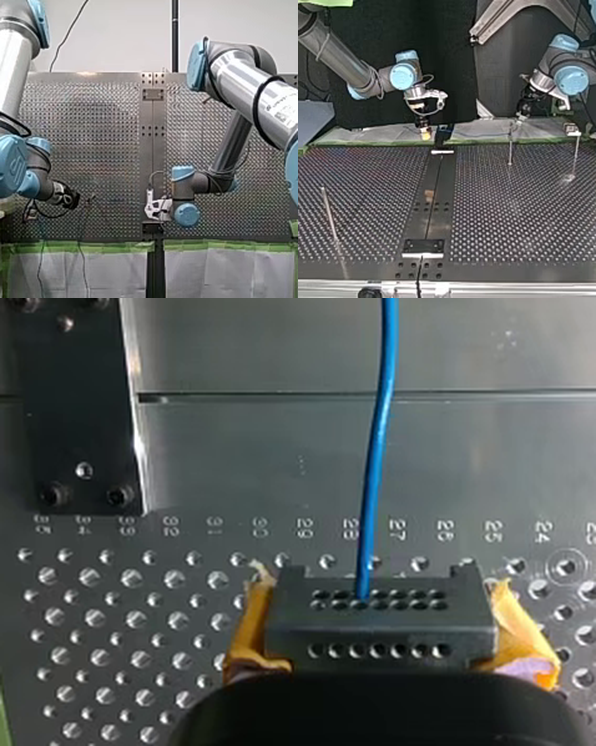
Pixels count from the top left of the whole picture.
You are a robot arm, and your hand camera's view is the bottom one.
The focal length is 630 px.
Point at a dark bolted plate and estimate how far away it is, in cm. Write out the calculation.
Location: (78, 393)
Opposite edges: (21, 401), (132, 388)
Span in the image = √((132 - 21)² + (401 - 388)²) = 112 px
Physical span ≈ 4.9 cm
Depth = focal length · physical span / span in the image = 630 · 4.9 / 112 = 27.6 cm
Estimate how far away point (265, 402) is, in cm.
25.9
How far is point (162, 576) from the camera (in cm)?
28.4
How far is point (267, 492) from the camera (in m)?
0.27
